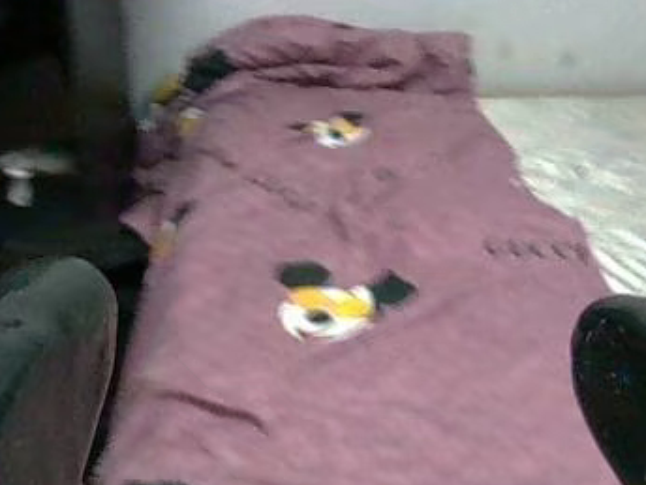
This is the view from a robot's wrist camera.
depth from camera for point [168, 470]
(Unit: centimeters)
51.8 cm
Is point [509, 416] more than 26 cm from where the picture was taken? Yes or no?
yes
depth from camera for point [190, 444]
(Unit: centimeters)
53.8 cm
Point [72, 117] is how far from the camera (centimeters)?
100.3 cm
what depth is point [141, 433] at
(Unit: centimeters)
56.6 cm
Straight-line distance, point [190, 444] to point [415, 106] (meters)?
0.797 m
